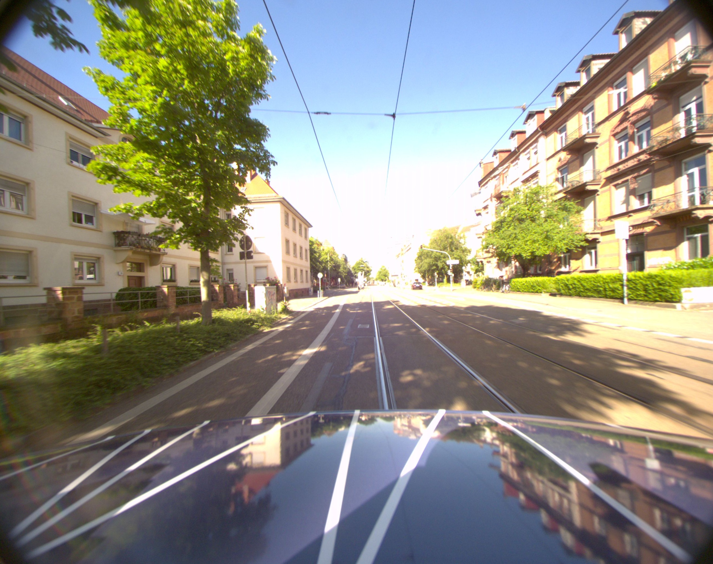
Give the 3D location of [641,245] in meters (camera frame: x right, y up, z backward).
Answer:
(19.43, 2.70, -17.13)

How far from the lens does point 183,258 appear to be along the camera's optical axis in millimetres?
19930

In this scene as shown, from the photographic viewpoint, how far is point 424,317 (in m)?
12.0

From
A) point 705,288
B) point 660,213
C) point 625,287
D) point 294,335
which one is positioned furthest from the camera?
point 660,213

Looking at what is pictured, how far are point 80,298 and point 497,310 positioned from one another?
16735 millimetres

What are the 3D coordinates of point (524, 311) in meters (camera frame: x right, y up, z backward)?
(8.60, -1.35, -12.92)

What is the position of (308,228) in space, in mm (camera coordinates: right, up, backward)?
(-7170, 8115, -36417)

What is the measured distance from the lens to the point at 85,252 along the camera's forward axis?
13.0 metres

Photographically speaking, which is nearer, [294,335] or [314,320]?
[294,335]

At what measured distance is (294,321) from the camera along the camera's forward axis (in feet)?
38.9

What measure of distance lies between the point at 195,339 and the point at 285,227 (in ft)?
72.2

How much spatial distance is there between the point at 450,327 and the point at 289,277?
21.7 m

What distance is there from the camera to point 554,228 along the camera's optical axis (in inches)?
723

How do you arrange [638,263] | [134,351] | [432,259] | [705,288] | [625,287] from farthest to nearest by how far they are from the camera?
[432,259]
[638,263]
[625,287]
[705,288]
[134,351]

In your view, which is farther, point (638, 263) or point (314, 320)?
point (638, 263)

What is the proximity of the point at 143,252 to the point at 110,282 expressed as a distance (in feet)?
7.76

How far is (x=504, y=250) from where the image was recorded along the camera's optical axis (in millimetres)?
20536

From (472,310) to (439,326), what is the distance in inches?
207

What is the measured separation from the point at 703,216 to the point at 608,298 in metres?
6.36

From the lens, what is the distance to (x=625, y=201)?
1705 cm

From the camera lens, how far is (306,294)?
3421cm

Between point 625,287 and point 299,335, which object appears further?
point 625,287

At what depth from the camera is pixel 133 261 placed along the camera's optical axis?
15657mm
